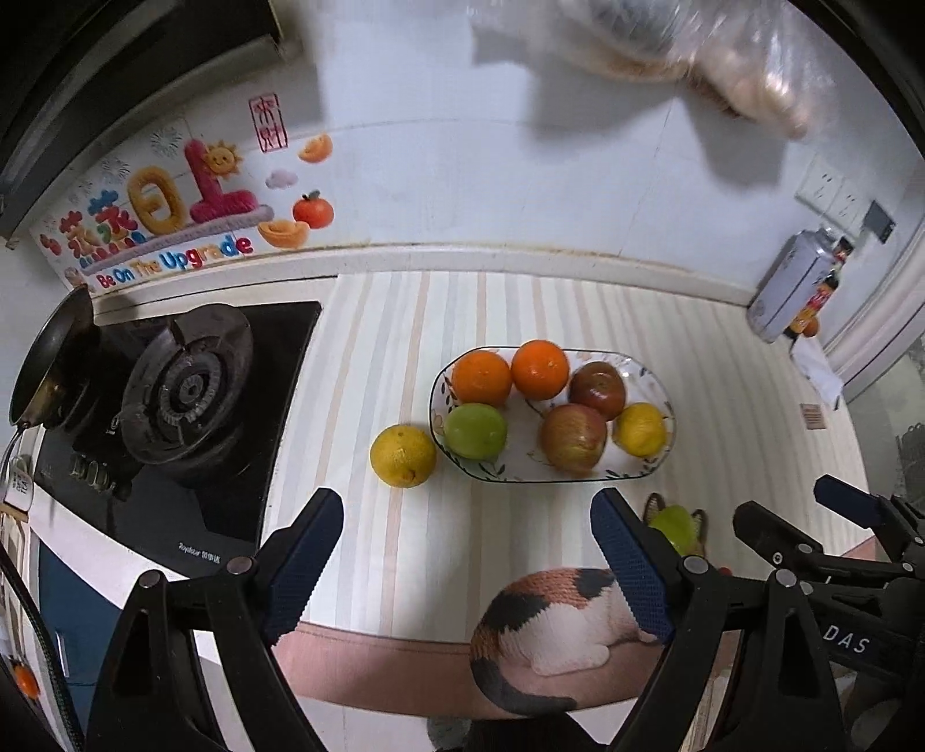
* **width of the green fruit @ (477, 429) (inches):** 2.2
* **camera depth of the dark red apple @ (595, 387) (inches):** 13.4
